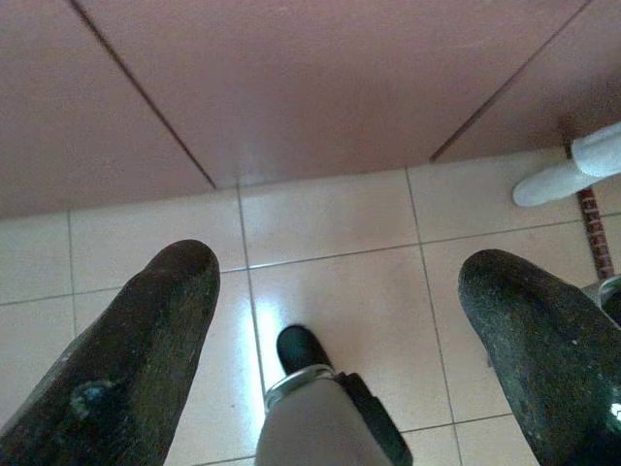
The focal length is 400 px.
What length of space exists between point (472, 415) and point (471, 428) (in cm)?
2.2

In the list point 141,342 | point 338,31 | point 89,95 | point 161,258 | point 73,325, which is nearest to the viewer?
point 141,342

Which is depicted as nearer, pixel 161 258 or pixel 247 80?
pixel 161 258

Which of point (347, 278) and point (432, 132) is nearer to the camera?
point (432, 132)

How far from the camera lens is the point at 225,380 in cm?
62.9

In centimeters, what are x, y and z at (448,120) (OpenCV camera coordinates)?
(17.1, -13.9, 49.2)

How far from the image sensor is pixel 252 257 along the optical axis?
2.137 ft

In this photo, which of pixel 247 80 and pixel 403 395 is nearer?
pixel 247 80

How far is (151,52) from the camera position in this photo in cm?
28.5

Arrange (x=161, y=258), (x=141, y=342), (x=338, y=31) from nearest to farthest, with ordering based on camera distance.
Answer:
(x=141, y=342)
(x=161, y=258)
(x=338, y=31)

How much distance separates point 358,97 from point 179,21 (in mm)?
196

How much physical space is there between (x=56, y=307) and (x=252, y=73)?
54.6cm

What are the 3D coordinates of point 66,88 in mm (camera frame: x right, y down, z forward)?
(-200, -115, 315)

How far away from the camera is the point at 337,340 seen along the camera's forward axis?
64.8cm

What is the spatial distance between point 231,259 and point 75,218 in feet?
0.904

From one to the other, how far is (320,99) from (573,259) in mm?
557

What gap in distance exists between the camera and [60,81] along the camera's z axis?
0.304 meters

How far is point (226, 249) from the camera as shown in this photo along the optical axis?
65.2 centimetres

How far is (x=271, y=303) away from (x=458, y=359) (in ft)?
1.066

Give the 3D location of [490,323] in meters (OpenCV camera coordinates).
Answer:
(0.040, 0.021, 0.088)

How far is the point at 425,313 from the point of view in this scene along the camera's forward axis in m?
0.653

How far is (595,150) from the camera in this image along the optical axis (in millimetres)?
504

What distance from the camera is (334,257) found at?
25.70 inches
